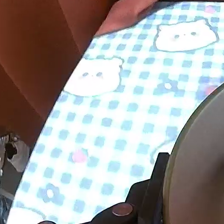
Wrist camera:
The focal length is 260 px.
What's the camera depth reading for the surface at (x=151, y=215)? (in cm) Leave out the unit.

7.8

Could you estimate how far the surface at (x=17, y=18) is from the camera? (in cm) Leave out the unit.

54.4

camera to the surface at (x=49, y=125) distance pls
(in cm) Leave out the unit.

37.8

